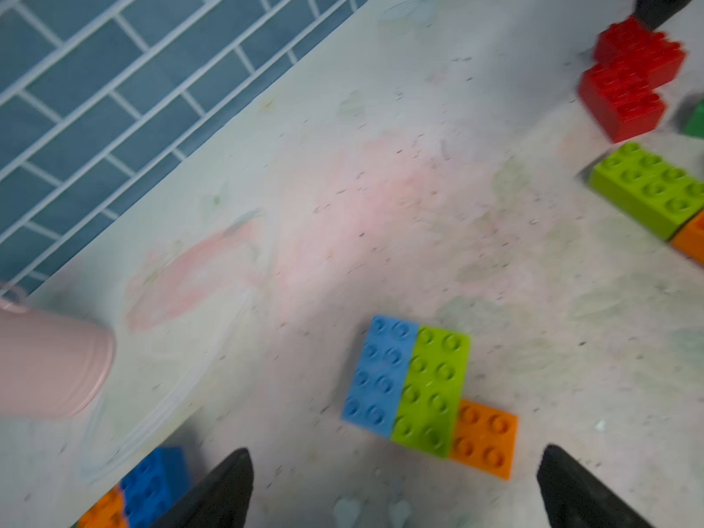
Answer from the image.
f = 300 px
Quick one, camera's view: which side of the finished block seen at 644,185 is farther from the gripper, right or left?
right

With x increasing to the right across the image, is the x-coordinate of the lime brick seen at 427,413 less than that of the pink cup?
no

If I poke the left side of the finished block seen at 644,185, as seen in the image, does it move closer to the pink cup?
no

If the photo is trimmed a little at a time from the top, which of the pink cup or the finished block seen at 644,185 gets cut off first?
the finished block

